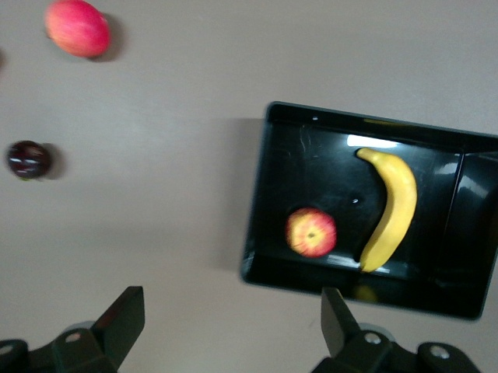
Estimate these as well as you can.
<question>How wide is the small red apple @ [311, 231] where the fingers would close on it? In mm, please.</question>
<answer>About 71 mm across.</answer>
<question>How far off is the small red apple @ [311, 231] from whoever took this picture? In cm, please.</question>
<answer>Close to 42.2 cm.</answer>
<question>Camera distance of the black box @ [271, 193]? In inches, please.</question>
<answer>Estimated at 19.1 in.</answer>
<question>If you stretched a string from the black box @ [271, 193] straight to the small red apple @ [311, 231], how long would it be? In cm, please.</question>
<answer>~9.6 cm</answer>
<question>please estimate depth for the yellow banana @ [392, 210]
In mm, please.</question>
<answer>Close to 439 mm.</answer>
